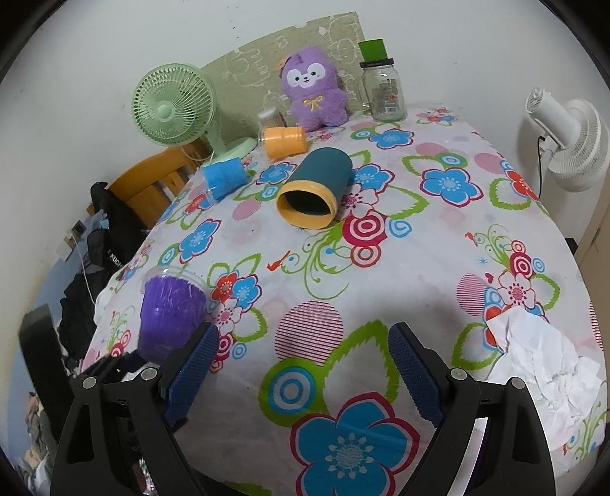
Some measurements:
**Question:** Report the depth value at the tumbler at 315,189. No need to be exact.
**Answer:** About 9 in.

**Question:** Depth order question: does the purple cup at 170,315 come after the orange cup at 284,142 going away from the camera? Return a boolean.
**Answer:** False

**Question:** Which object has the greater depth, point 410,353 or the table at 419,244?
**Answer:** The table at 419,244.

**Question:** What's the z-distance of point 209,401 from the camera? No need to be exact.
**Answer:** About 7 in.

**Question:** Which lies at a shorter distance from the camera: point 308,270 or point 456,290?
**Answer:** Point 456,290.

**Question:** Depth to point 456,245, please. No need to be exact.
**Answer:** About 7 in.

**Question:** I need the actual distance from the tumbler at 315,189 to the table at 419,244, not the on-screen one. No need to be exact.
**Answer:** About 4 in.

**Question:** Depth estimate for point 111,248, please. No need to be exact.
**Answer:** About 30 in.

